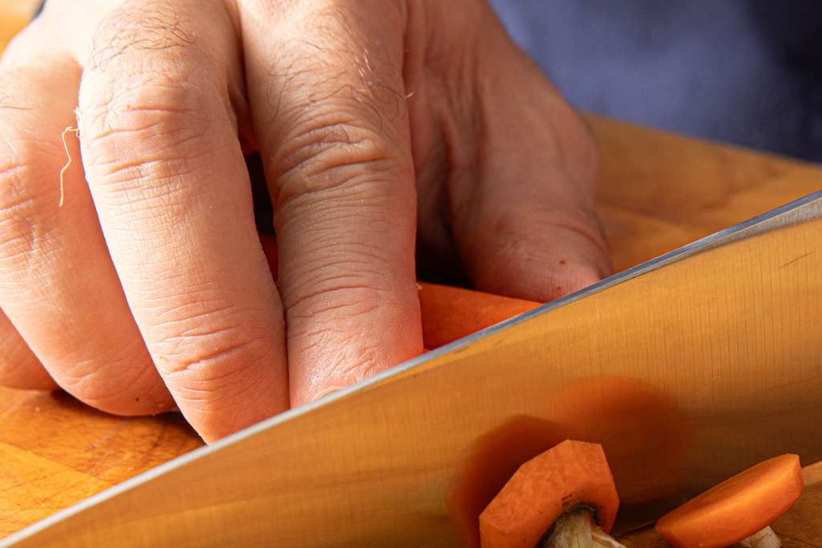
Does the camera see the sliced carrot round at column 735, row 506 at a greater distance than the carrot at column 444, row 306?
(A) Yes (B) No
(B) No
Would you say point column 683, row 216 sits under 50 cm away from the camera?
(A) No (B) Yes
(B) Yes
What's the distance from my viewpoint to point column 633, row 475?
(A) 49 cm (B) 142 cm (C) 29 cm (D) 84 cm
(C) 29 cm
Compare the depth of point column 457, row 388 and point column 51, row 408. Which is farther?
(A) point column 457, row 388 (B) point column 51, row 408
(B) point column 51, row 408
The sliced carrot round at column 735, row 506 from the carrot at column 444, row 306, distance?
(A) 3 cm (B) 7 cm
(B) 7 cm
